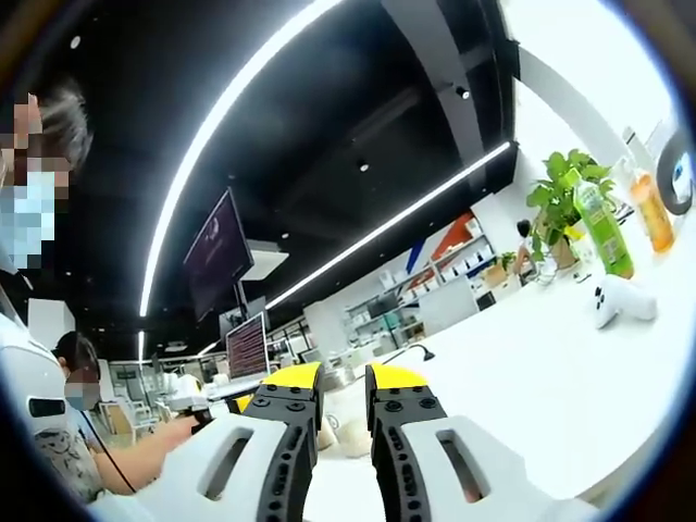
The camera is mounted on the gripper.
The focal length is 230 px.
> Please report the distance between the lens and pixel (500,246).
Looks like 4163 millimetres.
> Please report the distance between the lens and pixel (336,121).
Looks like 2128 millimetres.
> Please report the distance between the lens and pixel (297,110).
Looks like 1858 millimetres.
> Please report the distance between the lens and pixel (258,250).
Looks like 3206 millimetres.
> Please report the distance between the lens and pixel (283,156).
Looks like 2303 millimetres.
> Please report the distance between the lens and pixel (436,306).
Looks like 1575 millimetres.
